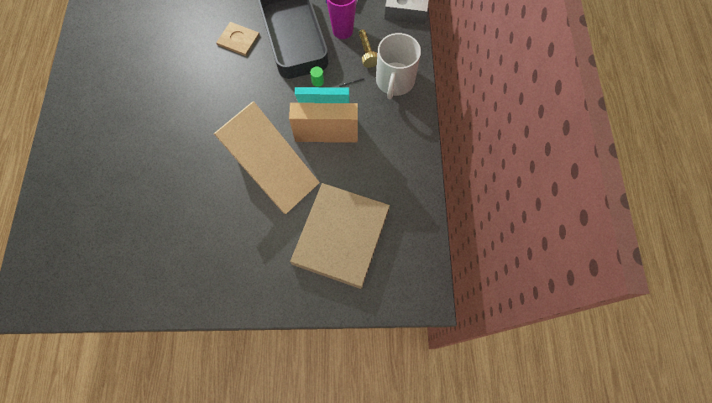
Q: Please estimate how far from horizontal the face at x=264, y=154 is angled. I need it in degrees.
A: 37 degrees
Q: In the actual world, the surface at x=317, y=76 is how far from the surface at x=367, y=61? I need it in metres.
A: 0.116 metres
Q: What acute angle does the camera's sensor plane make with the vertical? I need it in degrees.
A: 70 degrees
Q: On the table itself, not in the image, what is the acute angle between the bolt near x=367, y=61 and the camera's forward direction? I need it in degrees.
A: 14 degrees
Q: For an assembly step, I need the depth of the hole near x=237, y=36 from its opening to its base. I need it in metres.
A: 0.003 metres
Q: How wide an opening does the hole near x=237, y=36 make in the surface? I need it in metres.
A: 0.032 metres
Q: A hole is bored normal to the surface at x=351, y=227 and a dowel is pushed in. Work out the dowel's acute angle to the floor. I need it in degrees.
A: 90 degrees
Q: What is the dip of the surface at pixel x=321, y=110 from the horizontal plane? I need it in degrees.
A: 0 degrees
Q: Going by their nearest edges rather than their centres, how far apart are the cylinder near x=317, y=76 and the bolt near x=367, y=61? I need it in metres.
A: 0.091 metres
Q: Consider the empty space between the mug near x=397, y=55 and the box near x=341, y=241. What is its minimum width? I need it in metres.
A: 0.218 metres
